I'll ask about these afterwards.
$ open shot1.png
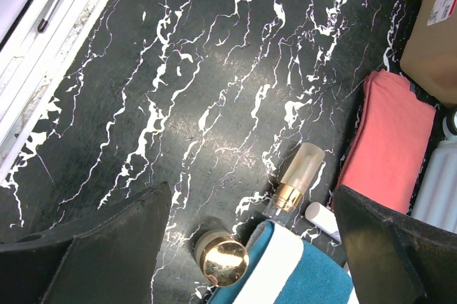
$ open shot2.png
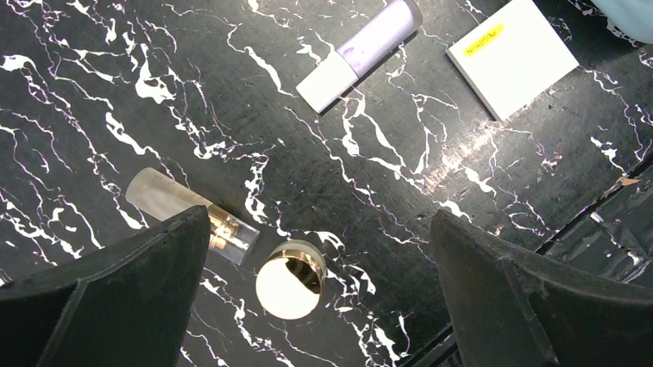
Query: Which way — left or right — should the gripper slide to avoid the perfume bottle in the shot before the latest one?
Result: left
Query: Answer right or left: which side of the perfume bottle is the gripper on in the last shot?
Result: right
